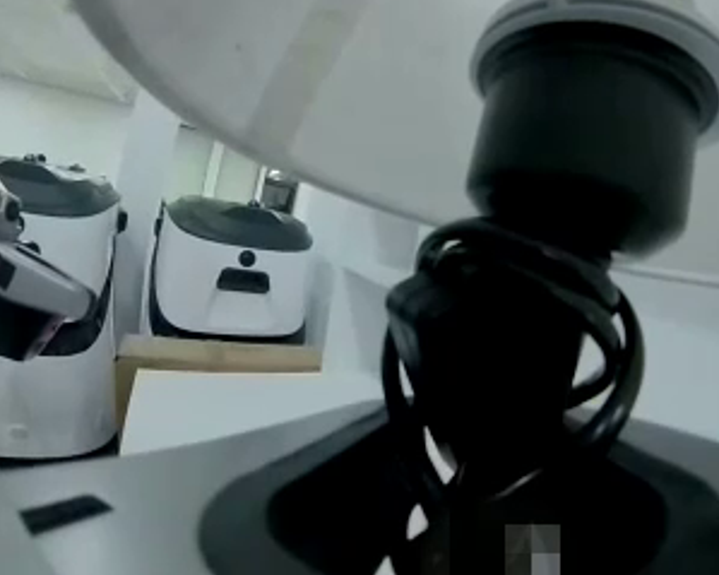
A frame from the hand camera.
From where the picture was taken, point (347, 249) is about 75.2 centimetres away.
From where the picture was taken, point (717, 429) is about 30.9 centimetres away.
From where the picture was taken, point (717, 359) is about 31.4 centimetres away.
From where the picture was taken, point (364, 345) is about 80.3 centimetres away.
